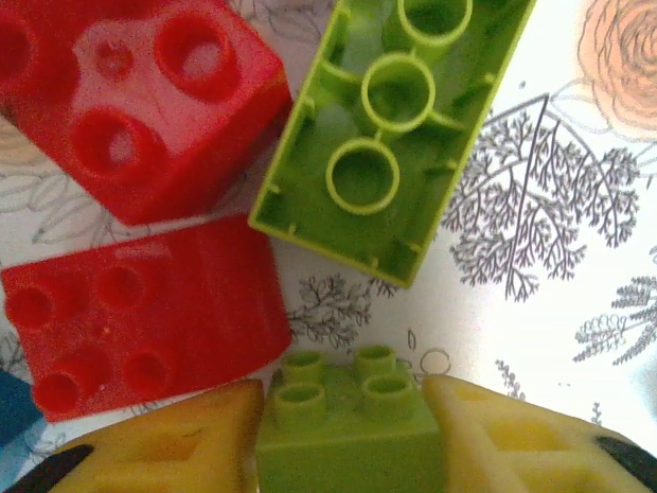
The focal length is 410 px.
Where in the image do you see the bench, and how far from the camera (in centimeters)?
(544, 341), 10.0 centimeters

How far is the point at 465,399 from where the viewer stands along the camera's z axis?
0.078 metres

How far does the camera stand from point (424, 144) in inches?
3.49

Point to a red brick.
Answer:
(130, 97)

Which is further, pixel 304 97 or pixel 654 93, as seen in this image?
pixel 654 93

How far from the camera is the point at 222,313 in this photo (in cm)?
8.0

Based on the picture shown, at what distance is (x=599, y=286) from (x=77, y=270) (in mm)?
115

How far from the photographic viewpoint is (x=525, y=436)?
7.0 centimetres

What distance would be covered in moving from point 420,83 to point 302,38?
0.032 metres

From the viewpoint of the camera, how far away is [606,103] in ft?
0.309

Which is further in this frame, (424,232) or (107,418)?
(107,418)

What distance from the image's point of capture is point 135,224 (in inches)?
2.38

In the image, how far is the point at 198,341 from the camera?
3.08 inches

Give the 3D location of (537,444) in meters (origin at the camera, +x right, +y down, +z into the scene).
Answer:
(0.036, 0.034, 0.069)

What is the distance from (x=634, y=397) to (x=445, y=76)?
0.304 ft

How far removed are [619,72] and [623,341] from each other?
0.065 m

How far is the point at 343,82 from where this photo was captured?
0.076 meters

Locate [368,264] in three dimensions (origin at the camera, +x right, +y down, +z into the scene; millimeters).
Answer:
(7, 3, 75)
